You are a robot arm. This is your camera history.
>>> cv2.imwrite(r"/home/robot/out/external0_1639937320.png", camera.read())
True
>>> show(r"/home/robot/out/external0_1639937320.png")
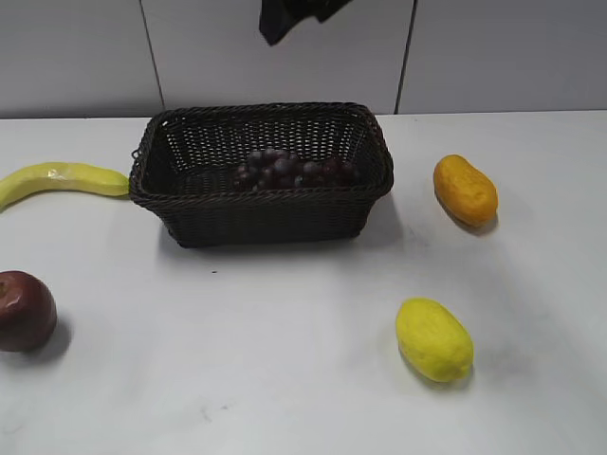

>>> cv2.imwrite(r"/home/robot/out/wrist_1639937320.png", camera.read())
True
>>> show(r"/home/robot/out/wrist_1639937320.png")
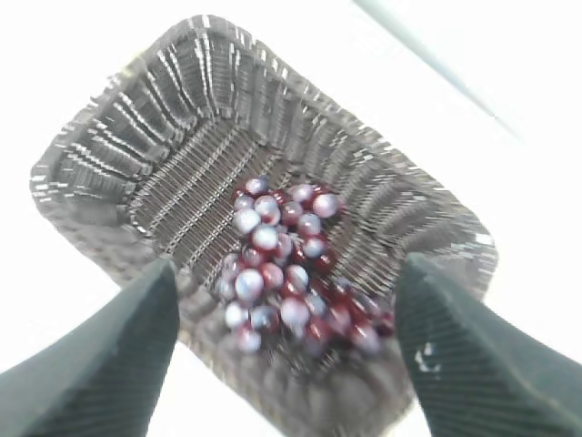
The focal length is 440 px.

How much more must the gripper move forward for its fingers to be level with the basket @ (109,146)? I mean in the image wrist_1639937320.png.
Around 0.252 m.

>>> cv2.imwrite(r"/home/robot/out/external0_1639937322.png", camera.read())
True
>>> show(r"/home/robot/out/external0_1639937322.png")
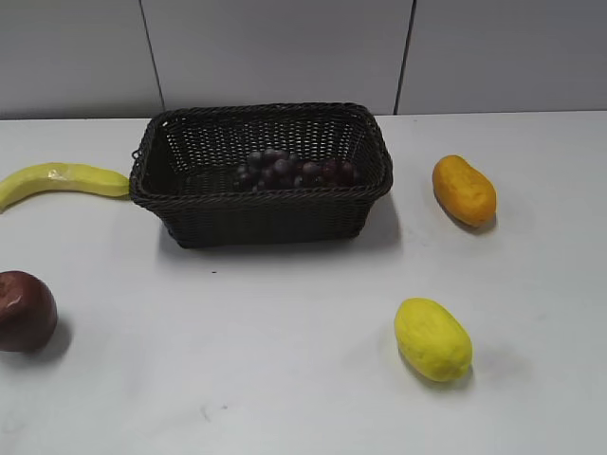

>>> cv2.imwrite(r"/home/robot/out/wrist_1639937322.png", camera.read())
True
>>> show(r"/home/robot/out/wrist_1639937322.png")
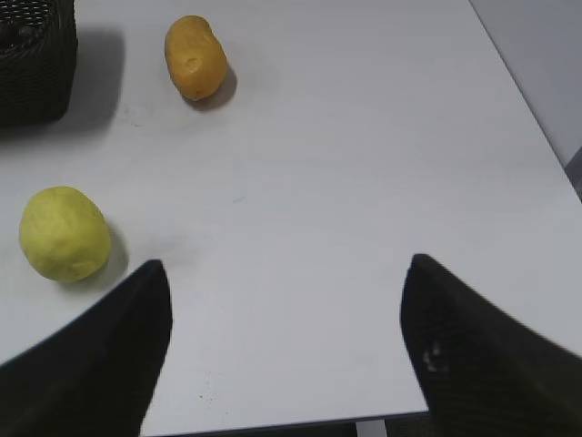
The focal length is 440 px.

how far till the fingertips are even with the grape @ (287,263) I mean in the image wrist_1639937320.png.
Around 0.210 m.

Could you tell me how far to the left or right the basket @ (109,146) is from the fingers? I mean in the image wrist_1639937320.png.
0.140 m to the left.

